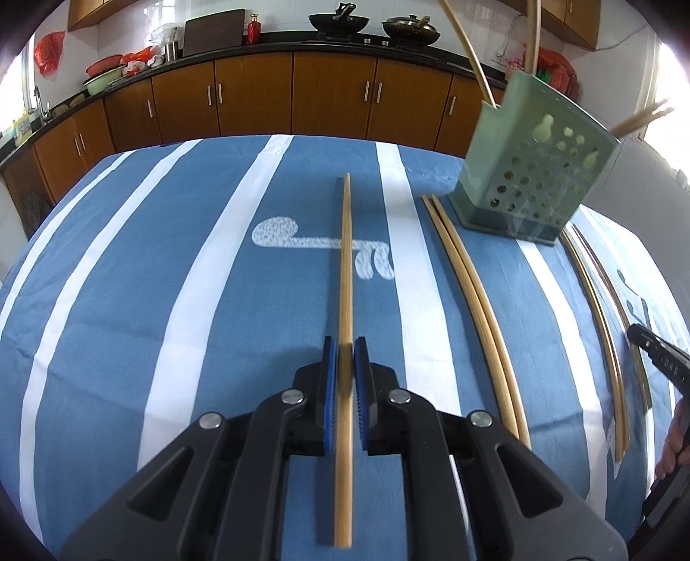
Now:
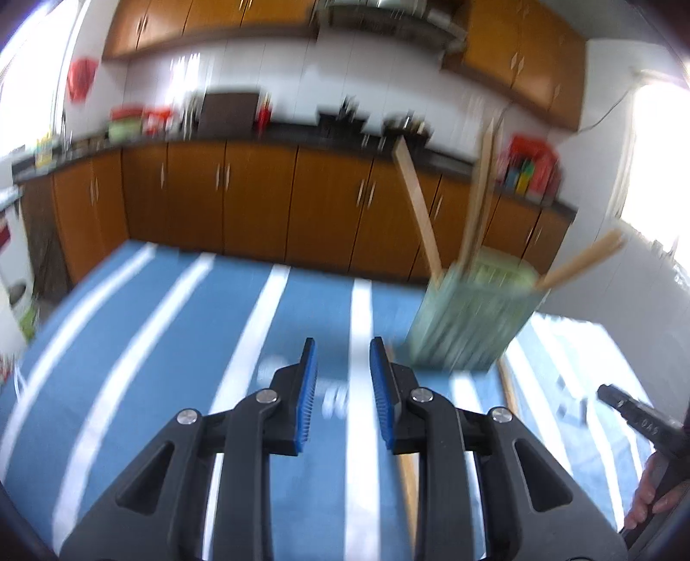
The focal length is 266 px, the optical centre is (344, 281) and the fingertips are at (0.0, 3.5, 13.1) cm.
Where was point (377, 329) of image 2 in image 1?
[415, 185]
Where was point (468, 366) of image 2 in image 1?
[535, 232]
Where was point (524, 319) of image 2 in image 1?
[594, 176]
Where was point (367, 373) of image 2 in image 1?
[414, 225]
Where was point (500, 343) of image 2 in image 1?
[569, 204]
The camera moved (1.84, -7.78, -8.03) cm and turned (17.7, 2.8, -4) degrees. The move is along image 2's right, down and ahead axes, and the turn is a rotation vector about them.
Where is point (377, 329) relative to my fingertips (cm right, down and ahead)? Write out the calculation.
Same point in image 1: (415, 185)
Lens distortion: too large to triangulate
Depth: about 34.6 cm
Right of the camera: about 4.5 cm
Down from the camera: about 6.3 cm
Offset = (right, down, depth) - fingertips = (4.5, 6.3, 34.6) - (0.0, 3.5, 13.1) = (4.5, 2.8, 21.5) cm
Would the fingertips close on that exact spot? no
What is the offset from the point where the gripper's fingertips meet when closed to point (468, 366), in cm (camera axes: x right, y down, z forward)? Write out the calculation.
Same point in image 1: (535, 232)
Lens distortion: too large to triangulate
Depth: about 29.3 cm
Right of the camera: about 15.6 cm
Down from the camera: about 10.6 cm
Offset = (right, down, depth) - fingertips = (15.6, 10.6, 29.3) - (0.0, 3.5, 13.1) = (15.6, 7.1, 16.2) cm
Would the fingertips close on that exact spot? no
